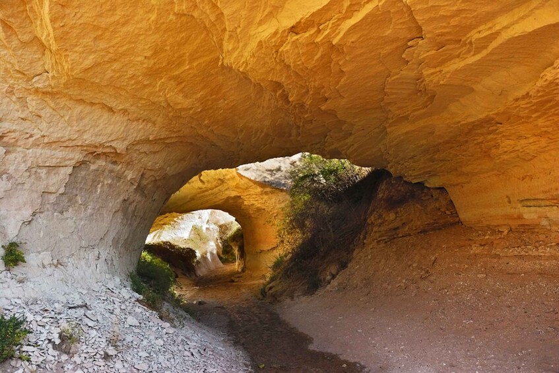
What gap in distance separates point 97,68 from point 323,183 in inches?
392

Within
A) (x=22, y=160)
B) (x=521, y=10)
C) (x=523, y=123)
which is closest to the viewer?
(x=521, y=10)

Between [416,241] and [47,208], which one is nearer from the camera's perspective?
[47,208]

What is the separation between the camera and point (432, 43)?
450 cm

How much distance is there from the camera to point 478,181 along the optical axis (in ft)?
25.0

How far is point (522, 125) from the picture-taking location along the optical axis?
5723mm

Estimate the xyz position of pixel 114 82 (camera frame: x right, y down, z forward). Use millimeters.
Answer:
(-2217, -1392, 5059)

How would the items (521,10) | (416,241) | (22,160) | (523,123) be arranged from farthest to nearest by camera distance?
(416,241), (523,123), (22,160), (521,10)

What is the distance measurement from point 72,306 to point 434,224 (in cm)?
795

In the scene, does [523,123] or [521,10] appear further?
[523,123]

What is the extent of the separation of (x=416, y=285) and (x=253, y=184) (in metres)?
10.0

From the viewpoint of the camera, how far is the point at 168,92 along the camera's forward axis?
5.49 meters

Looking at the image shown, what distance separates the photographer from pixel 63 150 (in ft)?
17.2

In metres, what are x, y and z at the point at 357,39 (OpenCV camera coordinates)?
(0.92, -1.73, 4.43)

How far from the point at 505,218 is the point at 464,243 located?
3.57 ft

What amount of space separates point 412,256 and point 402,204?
6.34 ft

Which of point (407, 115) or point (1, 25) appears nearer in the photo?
point (1, 25)

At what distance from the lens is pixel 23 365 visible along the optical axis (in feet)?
11.5

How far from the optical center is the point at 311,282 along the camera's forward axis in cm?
1112

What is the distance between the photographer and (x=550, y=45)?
13.9 feet

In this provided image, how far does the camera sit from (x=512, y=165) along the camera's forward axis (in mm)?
6598

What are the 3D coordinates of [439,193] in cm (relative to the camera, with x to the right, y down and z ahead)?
(403, 17, 947)

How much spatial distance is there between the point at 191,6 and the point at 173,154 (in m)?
3.37
